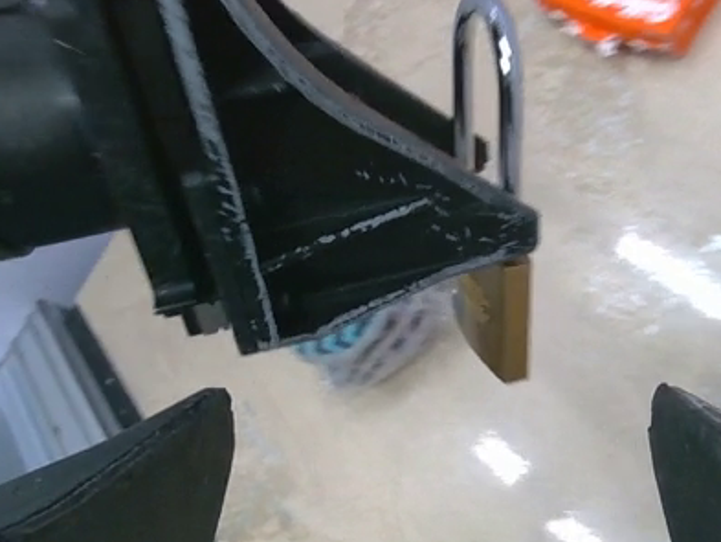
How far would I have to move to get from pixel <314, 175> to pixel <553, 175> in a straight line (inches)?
10.7 in

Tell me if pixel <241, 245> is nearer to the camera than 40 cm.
yep

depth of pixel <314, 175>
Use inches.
6.8 in

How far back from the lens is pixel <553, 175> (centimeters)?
41.4 cm

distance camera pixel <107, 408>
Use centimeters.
62.9 cm

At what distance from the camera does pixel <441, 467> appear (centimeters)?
40.5 cm

